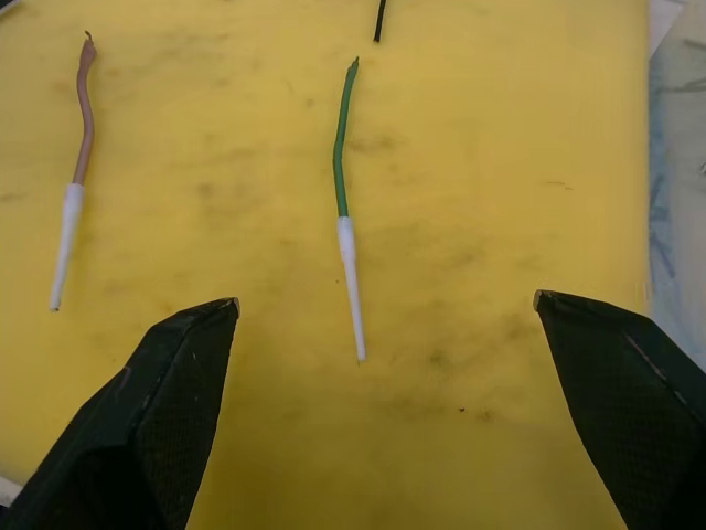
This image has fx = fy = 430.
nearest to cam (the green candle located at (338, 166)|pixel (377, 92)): The green candle located at (338, 166).
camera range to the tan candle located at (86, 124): 14.9 centimeters.
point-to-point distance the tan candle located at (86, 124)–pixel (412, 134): 11.5 centimeters.
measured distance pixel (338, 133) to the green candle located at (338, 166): 1.7 centimeters.
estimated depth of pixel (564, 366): 9.2 centimeters.
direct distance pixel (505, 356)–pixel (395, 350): 3.1 centimeters.
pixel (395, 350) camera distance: 12.0 centimeters.
